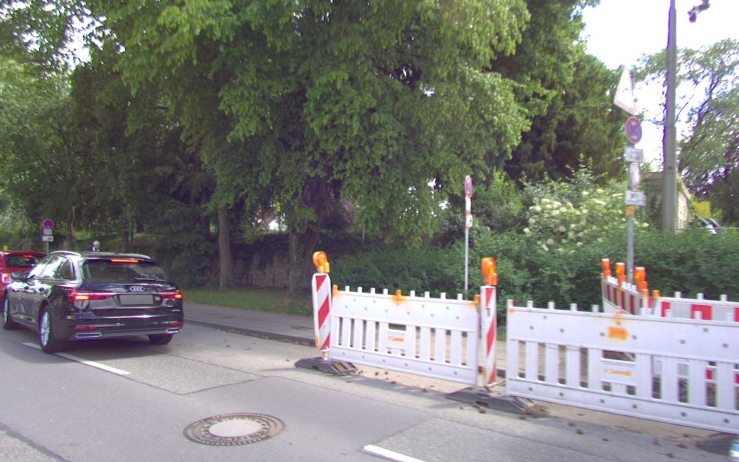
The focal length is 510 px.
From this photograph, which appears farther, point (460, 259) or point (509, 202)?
point (509, 202)

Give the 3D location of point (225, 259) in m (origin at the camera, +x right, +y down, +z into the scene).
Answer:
(-5.01, 0.97, 17.46)

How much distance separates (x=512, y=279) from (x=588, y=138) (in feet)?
56.1

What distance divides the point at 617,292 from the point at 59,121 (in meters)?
19.7

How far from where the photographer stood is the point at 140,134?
56.8 feet

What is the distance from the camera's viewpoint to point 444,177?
14119 millimetres

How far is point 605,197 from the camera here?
506 inches

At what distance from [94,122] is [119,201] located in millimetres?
3365

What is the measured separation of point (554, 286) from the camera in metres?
9.41

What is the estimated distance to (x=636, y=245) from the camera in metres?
9.16

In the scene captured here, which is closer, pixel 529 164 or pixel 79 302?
pixel 79 302

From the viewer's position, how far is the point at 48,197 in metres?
24.7

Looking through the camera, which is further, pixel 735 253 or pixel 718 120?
pixel 718 120

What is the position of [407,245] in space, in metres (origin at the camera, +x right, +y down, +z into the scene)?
(1.03, 0.38, 14.15)

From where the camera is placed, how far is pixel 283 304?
45.0ft

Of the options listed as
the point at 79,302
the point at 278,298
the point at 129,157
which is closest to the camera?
the point at 79,302

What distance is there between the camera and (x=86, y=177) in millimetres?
20651

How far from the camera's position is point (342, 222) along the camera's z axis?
19.2 m

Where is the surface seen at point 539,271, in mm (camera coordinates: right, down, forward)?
(3316, 774, 10212)

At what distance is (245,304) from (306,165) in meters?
3.99

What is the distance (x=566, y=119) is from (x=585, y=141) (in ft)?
5.36

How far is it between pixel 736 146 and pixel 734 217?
269 ft

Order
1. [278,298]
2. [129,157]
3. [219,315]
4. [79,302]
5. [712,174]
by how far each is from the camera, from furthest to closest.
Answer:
1. [712,174]
2. [129,157]
3. [278,298]
4. [219,315]
5. [79,302]
